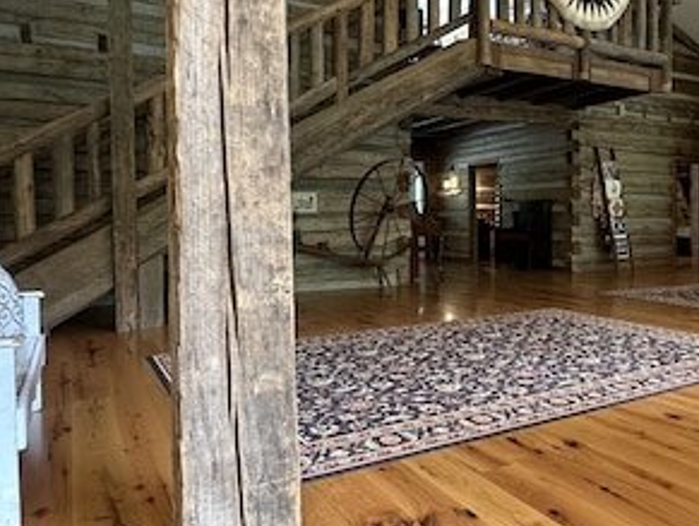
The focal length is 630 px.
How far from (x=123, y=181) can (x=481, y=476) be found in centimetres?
336

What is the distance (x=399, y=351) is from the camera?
3.62 metres

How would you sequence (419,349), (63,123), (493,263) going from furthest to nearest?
(493,263), (63,123), (419,349)

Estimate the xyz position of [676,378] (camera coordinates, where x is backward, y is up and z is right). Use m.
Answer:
(-2.75, -0.55, 1.54)

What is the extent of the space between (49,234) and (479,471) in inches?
140

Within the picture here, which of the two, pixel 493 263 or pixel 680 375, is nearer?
pixel 680 375

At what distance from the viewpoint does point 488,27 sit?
204 inches

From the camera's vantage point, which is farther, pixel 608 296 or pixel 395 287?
pixel 395 287

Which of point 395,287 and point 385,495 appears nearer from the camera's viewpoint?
point 385,495

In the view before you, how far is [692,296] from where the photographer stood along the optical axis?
207 inches

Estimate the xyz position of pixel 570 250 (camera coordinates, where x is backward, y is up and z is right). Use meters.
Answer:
(-8.06, 0.15, 3.00)

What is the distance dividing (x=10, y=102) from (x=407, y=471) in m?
4.74

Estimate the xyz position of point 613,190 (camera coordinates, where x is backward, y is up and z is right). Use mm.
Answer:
(-8100, 982, 3658)

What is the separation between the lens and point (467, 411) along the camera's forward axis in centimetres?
251

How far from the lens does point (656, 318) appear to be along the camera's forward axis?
4297mm

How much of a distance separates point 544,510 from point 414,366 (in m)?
1.62

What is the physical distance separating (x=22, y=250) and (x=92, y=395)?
67.1 inches

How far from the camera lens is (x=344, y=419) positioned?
8.39 feet

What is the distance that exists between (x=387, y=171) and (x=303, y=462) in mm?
5087

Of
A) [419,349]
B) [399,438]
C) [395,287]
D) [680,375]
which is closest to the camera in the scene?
[399,438]

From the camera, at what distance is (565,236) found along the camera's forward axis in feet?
26.9

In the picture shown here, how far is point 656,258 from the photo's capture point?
8880 mm

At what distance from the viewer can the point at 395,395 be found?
281cm
